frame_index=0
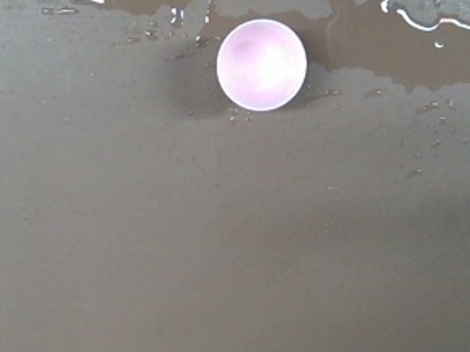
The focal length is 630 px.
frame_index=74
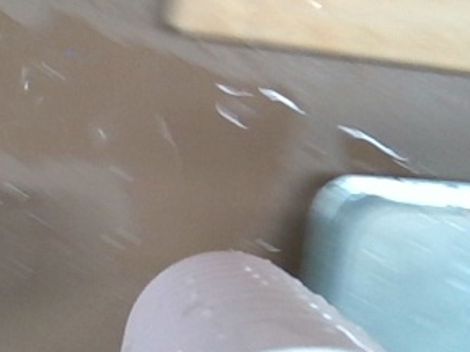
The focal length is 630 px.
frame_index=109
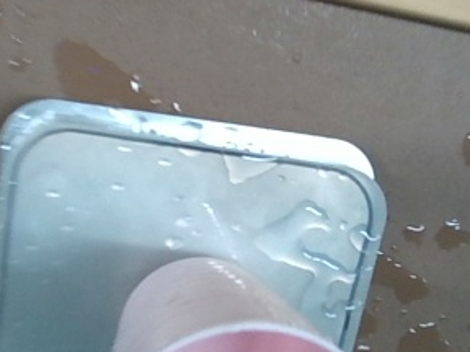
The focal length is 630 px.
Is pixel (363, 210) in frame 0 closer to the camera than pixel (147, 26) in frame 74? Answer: no
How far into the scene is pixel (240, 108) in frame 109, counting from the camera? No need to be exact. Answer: 27 cm
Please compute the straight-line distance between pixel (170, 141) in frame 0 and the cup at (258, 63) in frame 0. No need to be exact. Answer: 13 cm
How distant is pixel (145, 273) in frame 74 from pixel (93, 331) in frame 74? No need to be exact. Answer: 4 cm
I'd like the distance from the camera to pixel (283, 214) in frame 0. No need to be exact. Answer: 66 cm
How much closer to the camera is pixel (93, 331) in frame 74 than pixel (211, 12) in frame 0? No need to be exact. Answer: 30 cm
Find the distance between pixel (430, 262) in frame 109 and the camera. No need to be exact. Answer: 30 cm
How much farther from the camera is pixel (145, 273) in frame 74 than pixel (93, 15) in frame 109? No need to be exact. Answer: 7 cm
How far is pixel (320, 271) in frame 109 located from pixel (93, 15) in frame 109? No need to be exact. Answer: 13 cm
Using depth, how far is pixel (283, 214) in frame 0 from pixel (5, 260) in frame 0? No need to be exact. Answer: 29 cm
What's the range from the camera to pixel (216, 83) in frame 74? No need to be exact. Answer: 31 cm
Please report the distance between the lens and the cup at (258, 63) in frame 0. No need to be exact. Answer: 57 cm
